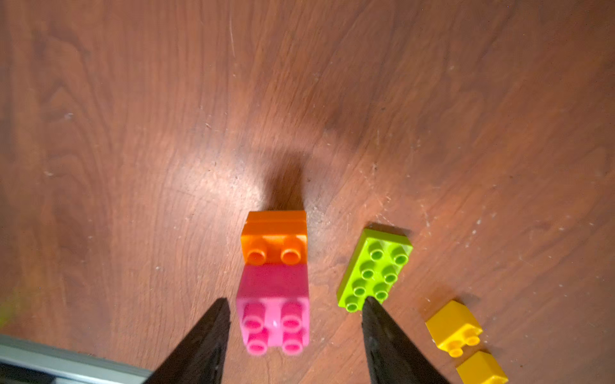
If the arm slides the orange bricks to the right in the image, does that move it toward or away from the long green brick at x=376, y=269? toward
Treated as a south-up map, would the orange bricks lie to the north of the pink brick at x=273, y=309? no
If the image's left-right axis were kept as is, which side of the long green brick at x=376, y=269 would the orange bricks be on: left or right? left
